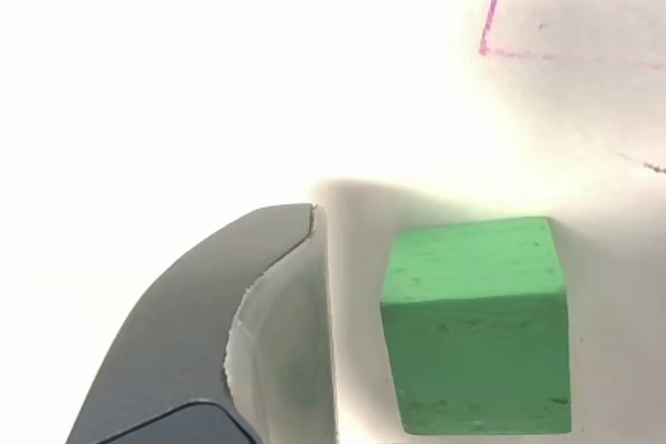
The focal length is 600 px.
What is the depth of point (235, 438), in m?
0.069
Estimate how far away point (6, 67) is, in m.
0.171
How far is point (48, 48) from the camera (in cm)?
16.6
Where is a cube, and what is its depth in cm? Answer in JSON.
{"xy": [477, 324], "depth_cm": 12.7}
